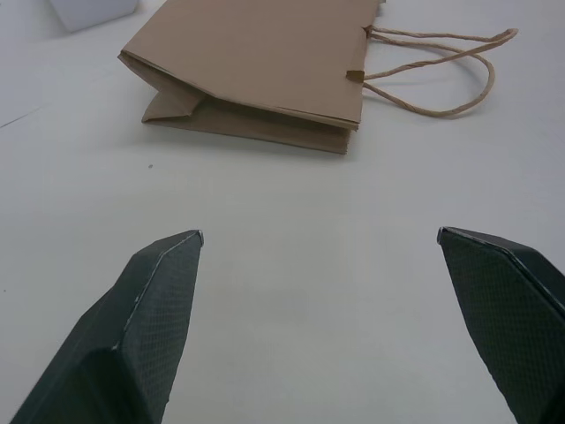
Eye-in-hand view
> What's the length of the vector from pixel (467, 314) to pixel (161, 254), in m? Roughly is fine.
I get 0.07m.
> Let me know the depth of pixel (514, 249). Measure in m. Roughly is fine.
Somewhere near 0.07m.
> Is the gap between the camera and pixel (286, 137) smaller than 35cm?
Yes.
